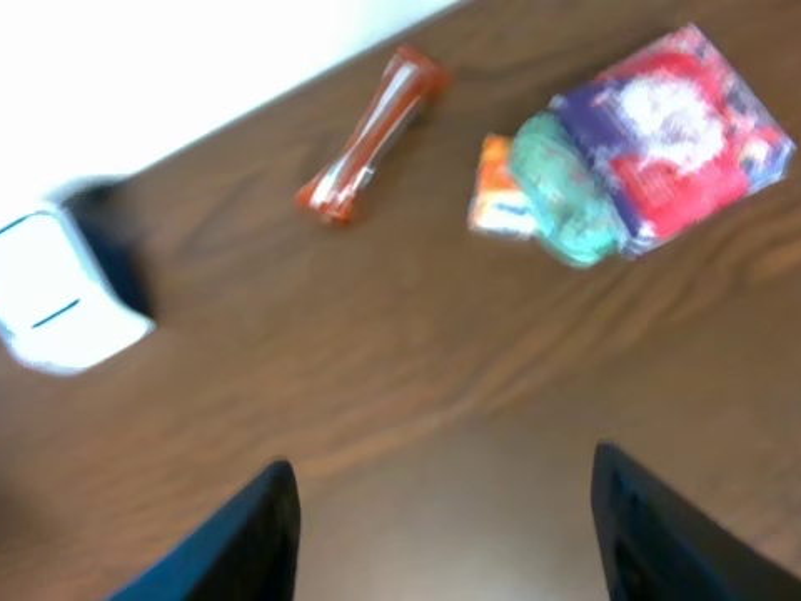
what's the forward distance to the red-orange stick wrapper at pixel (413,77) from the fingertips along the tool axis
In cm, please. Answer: approximately 44.0 cm
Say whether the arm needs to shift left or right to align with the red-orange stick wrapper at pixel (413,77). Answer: left
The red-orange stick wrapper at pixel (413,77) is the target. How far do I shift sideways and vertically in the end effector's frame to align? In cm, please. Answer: left: 1.7 cm and up: 5.1 cm
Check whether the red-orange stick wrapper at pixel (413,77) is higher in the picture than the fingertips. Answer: yes
